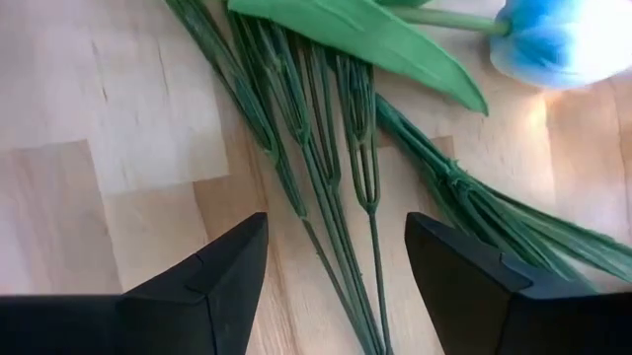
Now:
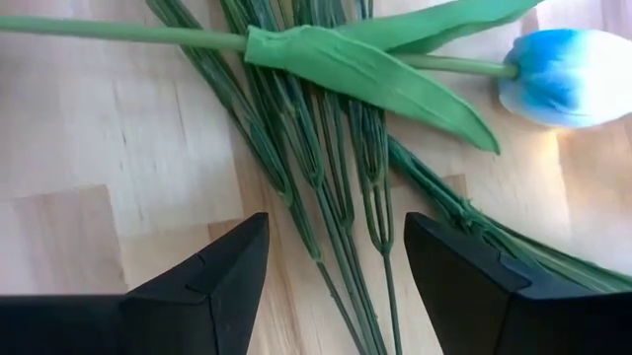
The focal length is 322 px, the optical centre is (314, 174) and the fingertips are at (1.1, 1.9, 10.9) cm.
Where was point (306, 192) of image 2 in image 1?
[292, 148]
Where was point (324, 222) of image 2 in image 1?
[310, 179]
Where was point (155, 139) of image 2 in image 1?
[137, 94]
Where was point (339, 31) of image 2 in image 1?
out of view
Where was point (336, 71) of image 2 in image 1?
[323, 21]
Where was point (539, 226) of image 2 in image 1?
[524, 189]
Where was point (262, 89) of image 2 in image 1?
[247, 41]
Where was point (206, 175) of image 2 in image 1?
[192, 133]
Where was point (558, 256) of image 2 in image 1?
[540, 217]
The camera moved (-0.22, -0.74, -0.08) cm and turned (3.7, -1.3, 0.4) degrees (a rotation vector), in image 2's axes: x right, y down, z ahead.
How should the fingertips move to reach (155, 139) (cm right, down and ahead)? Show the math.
Match in image 1: (137, 94)
Lens distortion: small
Without the rotation = (137, 94) rotated by (-3.7, 1.3, -0.4) degrees = (148, 118)
Parallax in y = 118 - 139 = -21 px
Pixels from centre = 118 - 174 = -56 px
Depth = (focal length · move down - pixels from centre · move ahead) / parallax = (322 · (-0.74) - (-56) · (-0.08)) / (-21) = (-238.28 - 4.48) / (-21) = -242.76 / (-21) = 11.6 cm
Right of the camera = (x - centre x) · depth / focal length = (155 - 314) · 11.6 / 322 = -5.7 cm
Down from the camera = (y - centre y) · depth / focal length = (139 - 174) · 11.6 / 322 = -1.3 cm
Offset = (right, down, depth) - fingertips = (-5.7, -1.3, 11.6) - (1.1, 1.9, 10.9) = (-6.8, -3.2, 0.7) cm
Would closing now pinch that exact spot? no
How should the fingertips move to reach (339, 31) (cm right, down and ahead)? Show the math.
Match in image 1: out of view, so can't triangulate
Estimated depth ≈ 9.8 cm
Right of the camera = (x - centre x) · depth / focal length = (339 - 314) · 9.8 / 322 = 0.8 cm
Down from the camera = (y - centre y) · depth / focal length = (31 - 174) · 9.8 / 322 = -4.4 cm
Offset = (right, down, depth) - fingertips = (0.8, -4.4, 9.8) - (1.1, 1.9, 10.9) = (-0.3, -6.3, -1.1) cm
Would closing now pinch that exact spot? no
